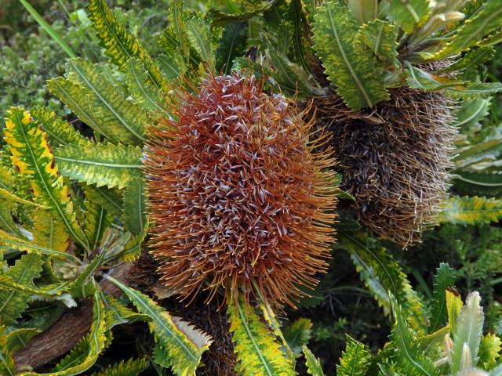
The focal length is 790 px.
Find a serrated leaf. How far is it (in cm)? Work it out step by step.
Pixel: (40, 168)
Endpoints: (10, 109), (85, 248)
Apparent span = √((85 - 10)² + (248 - 109)²) = 158 px
Actual span ≈ 8.8 cm
Depth = focal length × actual span / apparent span = 790 × 8.8 / 158 = 44.0 cm
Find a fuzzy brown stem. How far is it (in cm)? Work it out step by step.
Pixel: (67, 327)
Endpoints: (17, 367), (133, 265)
Apparent span = √((133 - 17)² + (367 - 265)²) = 154 px
Actual span ≈ 9.2 cm
Depth = focal length × actual span / apparent span = 790 × 9.2 / 154 = 47.2 cm
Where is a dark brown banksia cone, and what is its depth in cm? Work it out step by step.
Pixel: (239, 193)
Endpoints: (216, 77), (271, 302)
Apparent span = √((271 - 216)² + (302 - 77)²) = 232 px
Actual span ≈ 12.5 cm
Depth = focal length × actual span / apparent span = 790 × 12.5 / 232 = 42.6 cm
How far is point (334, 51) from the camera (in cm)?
45.1
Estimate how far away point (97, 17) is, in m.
0.472
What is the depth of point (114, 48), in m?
0.488
